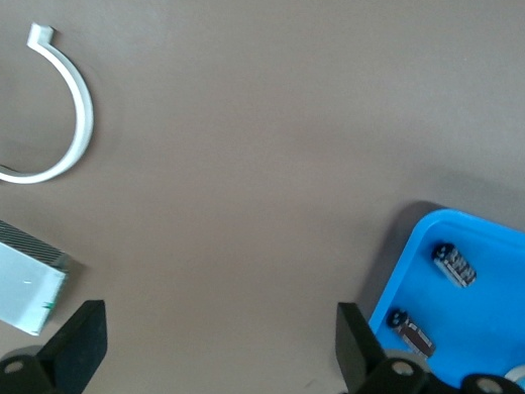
How far left or right of the fingertips is the silver box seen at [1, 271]? Measure in meters. No need to be exact. Compared with the fingertips, the silver box sits off to the side by 0.28 m to the left.
Does the TCP fall short of the silver box after 0.2 m along its heading? Reply YES or NO. YES
